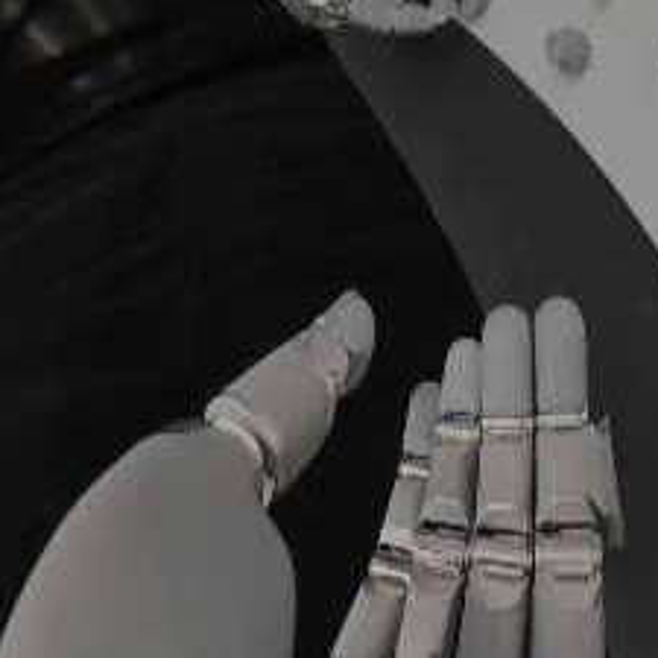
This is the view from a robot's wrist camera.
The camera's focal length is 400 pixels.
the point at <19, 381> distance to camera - 30.5 inches
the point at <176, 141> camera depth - 48.7 inches
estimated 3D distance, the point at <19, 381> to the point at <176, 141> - 30.4 inches
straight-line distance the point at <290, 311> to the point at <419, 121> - 17.7 inches
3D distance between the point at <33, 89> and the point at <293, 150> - 42.6 inches
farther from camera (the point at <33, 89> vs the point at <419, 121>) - the point at <33, 89>
